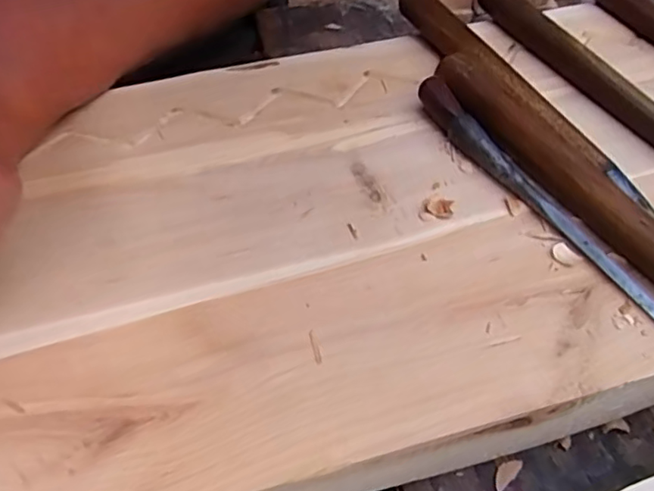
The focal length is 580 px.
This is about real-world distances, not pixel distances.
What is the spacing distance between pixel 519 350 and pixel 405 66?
0.546 feet

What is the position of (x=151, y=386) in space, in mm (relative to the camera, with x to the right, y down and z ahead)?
(-53, 44, 185)

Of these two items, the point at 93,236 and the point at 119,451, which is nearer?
the point at 119,451

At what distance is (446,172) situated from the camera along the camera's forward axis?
0.245 metres

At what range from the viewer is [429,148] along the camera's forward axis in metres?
0.254

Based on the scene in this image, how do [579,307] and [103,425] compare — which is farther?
[579,307]

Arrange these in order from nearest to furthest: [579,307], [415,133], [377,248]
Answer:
[579,307] < [377,248] < [415,133]

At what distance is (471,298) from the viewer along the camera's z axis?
0.203 meters

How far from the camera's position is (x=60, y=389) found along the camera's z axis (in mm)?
185

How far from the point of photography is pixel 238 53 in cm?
40.8

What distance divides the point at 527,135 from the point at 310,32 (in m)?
0.242

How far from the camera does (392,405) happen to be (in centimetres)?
17.7

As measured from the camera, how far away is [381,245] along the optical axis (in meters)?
0.220

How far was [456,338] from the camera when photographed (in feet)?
0.633

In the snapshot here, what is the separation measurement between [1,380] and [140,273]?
52mm

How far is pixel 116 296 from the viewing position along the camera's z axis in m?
0.208

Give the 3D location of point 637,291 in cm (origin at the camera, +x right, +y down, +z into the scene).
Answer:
(11.4, 1.7, 19.7)

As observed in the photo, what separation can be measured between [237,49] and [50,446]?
0.301m

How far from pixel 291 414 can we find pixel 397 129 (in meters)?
0.139

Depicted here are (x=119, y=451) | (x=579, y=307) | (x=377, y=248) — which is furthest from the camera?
(x=377, y=248)

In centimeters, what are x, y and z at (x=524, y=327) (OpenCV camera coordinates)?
(6.9, 2.9, 19.3)
